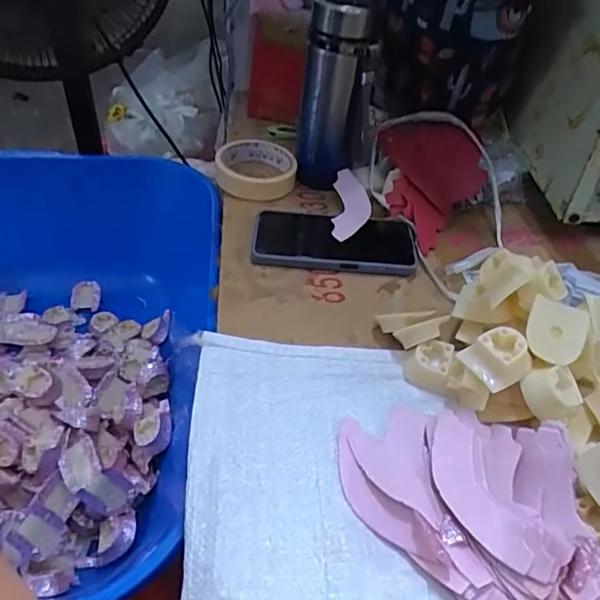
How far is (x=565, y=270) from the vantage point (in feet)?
1.730

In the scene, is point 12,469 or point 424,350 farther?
point 12,469

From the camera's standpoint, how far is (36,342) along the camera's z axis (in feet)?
2.305

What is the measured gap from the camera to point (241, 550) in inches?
13.54

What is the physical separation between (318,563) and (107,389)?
370 millimetres

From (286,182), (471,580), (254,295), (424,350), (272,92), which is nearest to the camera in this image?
(471,580)

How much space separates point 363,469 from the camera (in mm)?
386

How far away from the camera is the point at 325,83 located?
0.564 meters

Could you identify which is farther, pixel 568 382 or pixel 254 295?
pixel 254 295

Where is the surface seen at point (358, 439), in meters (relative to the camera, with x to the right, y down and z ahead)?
(0.043, 0.102, 0.403)

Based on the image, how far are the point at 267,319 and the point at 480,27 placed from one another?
34.9 cm

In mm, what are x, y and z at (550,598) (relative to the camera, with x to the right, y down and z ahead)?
(144, 171, 313)

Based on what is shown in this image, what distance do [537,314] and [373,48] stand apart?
0.999ft

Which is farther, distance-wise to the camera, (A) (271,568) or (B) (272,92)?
(B) (272,92)

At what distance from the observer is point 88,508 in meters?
0.536

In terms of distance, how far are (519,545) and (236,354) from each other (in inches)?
9.46

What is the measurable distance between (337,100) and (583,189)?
0.265m

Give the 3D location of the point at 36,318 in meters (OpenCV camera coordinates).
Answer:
(-0.353, 0.025, 0.752)

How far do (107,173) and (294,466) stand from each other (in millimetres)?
599

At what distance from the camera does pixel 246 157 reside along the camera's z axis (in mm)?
659

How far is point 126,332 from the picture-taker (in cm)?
75.2

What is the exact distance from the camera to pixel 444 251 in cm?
57.3

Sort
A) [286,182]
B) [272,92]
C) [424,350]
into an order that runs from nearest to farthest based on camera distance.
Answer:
[424,350], [286,182], [272,92]
